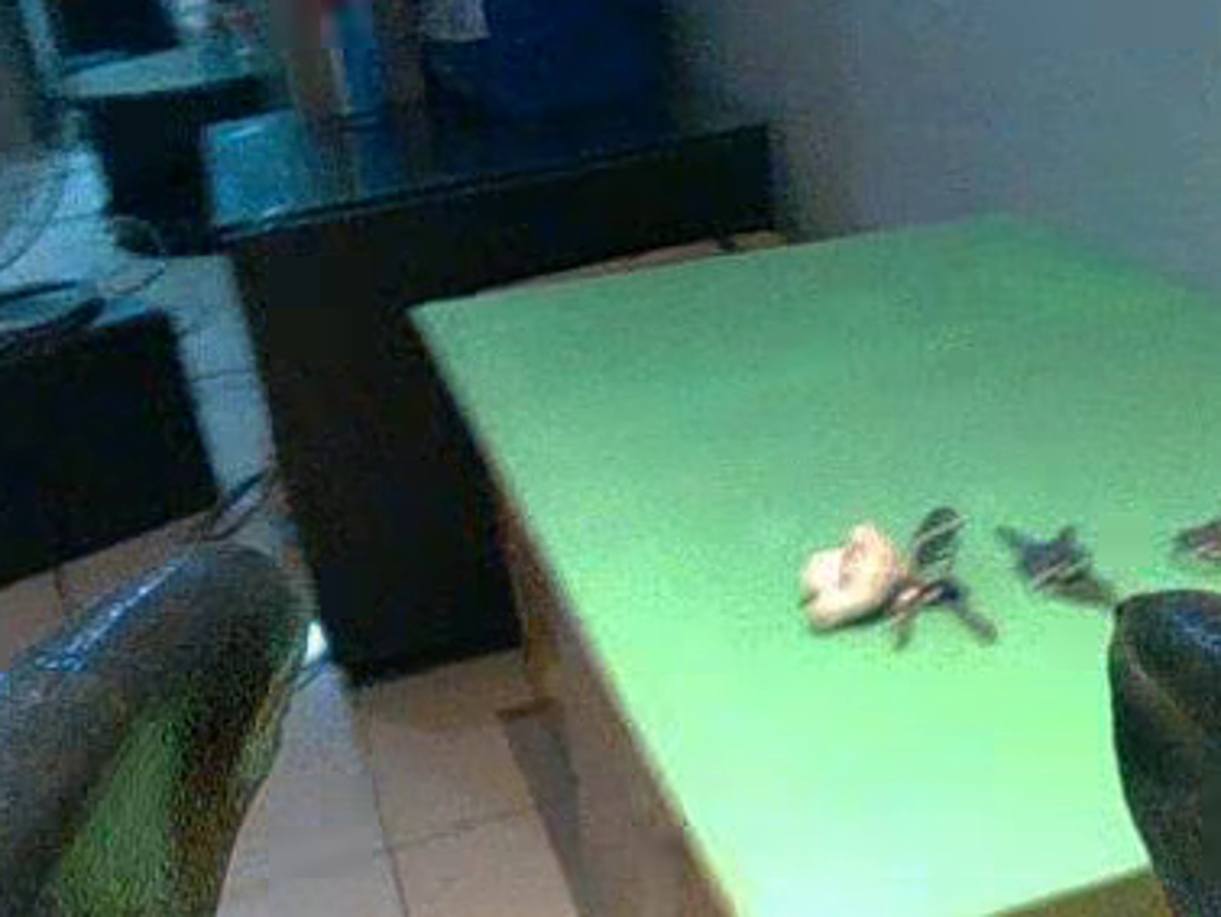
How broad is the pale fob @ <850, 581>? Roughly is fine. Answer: 0.04 metres
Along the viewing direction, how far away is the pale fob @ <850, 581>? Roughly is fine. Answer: 0.52 metres
